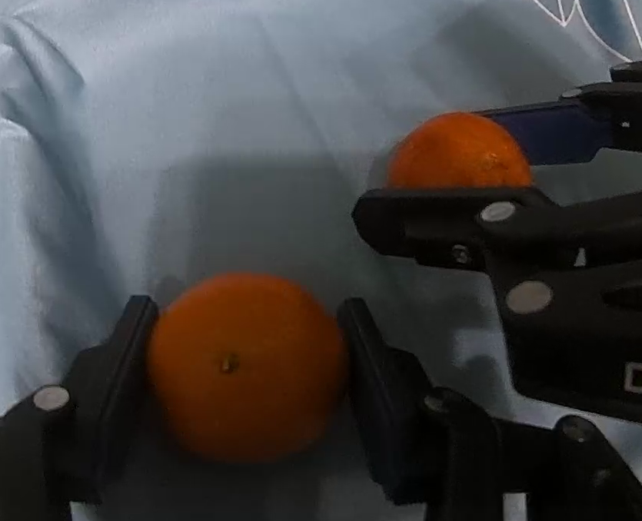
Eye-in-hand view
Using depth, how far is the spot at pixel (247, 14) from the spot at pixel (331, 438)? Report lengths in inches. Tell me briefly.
Estimated: 6.7 inches.

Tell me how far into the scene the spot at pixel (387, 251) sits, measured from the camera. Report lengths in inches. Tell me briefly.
4.9 inches or so.

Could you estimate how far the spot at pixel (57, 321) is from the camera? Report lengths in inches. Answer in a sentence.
It's 3.9 inches away.

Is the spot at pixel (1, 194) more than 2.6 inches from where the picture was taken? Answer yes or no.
yes

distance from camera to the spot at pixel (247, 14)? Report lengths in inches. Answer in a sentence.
It's roughly 7.2 inches from the lens.

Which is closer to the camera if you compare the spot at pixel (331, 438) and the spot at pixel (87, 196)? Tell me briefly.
The spot at pixel (331, 438), it seems.

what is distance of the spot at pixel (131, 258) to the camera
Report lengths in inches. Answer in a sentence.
It's about 5.3 inches away.

